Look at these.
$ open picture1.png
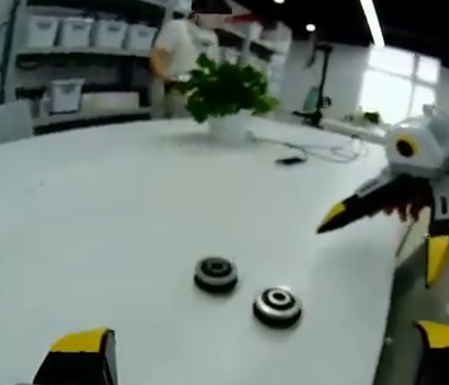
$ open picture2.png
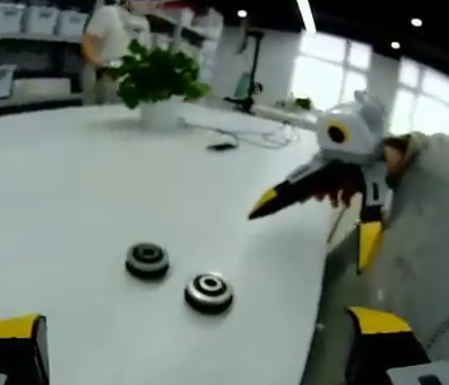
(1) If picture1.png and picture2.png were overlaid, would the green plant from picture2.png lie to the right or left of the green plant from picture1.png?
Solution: Left
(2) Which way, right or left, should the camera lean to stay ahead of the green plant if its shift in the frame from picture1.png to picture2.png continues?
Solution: Left
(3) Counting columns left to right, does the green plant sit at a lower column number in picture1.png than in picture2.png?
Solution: No
